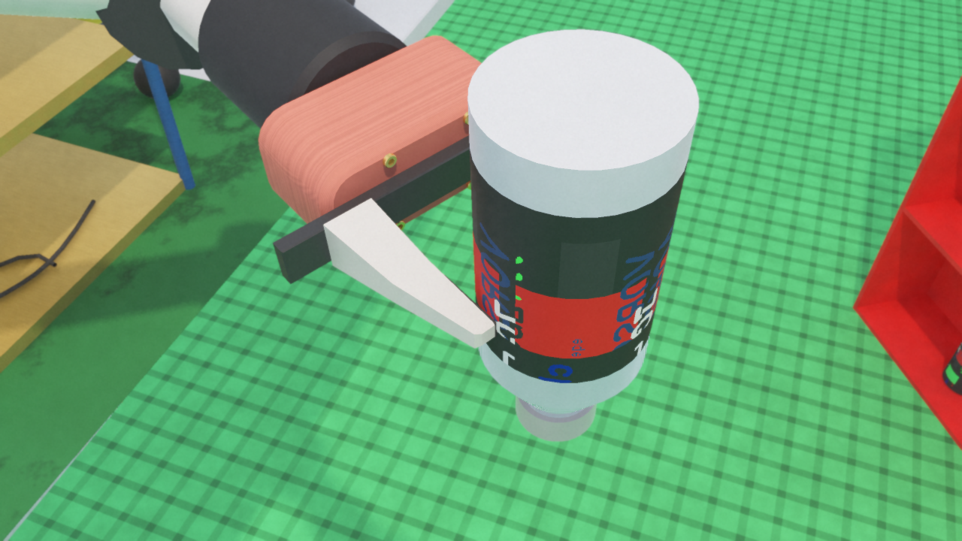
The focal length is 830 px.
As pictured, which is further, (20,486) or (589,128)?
(20,486)

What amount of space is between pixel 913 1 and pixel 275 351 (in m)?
2.385

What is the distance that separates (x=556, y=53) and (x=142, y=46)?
24.4 centimetres

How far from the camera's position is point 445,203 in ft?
6.716

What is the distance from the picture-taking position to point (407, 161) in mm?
282

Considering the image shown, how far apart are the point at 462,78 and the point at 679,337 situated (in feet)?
4.994

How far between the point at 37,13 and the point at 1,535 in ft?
1.139

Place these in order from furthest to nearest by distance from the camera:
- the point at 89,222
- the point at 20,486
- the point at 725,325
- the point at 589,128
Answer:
the point at 725,325 > the point at 89,222 > the point at 20,486 > the point at 589,128

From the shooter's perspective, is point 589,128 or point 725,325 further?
point 725,325

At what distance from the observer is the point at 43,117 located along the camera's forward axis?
59.9cm

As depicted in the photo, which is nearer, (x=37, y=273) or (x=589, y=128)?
(x=589, y=128)

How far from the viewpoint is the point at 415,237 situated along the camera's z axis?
1959mm

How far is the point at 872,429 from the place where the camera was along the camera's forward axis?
1.583 m

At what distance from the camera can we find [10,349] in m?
0.628

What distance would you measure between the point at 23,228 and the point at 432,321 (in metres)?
0.604

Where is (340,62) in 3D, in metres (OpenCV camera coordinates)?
(-0.050, -0.074, 0.297)

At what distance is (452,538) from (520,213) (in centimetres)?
131.5

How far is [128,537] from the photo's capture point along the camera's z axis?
143.0cm

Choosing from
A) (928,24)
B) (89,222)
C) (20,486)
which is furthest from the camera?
(928,24)

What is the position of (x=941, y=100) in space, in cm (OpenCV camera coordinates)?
(130.3, -48.2, 235.9)

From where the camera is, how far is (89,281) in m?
0.687

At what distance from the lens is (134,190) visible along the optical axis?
0.755 m

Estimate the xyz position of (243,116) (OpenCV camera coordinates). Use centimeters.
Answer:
(-24.5, -15.8, 85.7)
